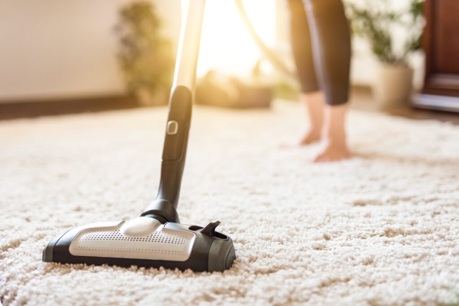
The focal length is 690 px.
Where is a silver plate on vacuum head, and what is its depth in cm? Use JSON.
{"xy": [134, 245], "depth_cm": 102.2}
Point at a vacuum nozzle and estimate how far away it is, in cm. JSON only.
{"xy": [144, 245], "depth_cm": 101.9}
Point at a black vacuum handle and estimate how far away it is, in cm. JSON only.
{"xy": [173, 155], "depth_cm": 117.5}
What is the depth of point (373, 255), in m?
1.051
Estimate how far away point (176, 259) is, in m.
1.008
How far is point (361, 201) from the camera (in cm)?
130.1
